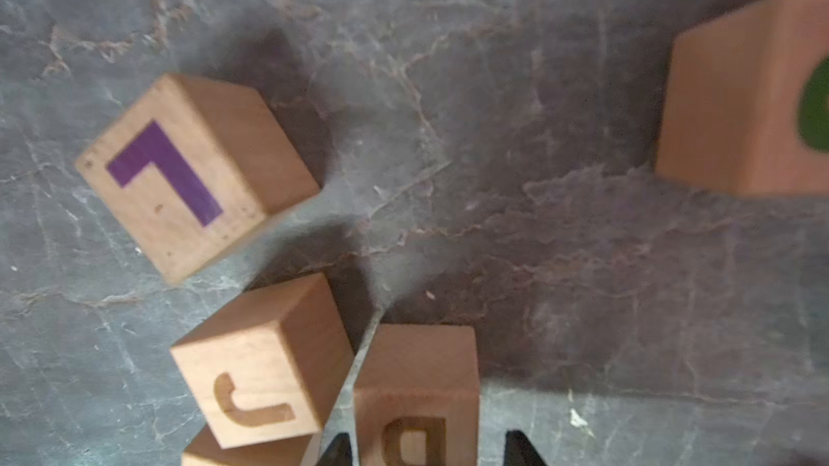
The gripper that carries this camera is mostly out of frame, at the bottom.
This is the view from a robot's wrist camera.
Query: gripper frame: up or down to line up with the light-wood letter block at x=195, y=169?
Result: up
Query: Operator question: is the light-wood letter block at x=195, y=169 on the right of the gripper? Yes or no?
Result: no
